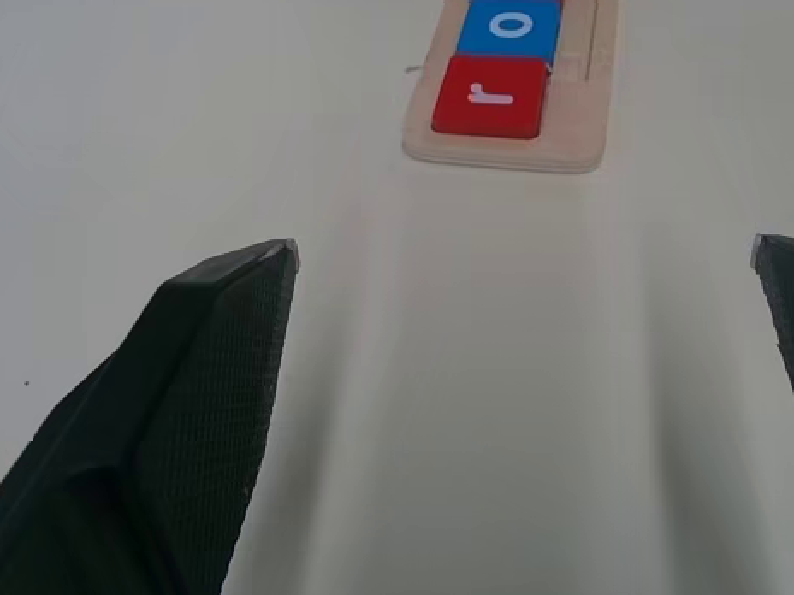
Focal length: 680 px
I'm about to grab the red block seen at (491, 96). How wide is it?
Something like 3.0 centimeters.

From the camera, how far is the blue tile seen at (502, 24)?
Depth: 21.5 centimeters.

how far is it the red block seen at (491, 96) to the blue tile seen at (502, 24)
3.3 centimeters

